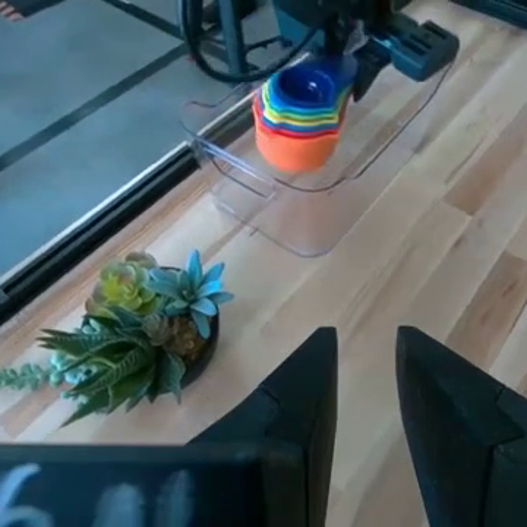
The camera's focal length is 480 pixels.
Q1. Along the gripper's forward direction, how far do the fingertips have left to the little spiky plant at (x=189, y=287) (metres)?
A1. 0.215 metres.

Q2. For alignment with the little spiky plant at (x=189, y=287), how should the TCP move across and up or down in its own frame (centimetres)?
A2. Left 10.9 centimetres and down 7.3 centimetres.

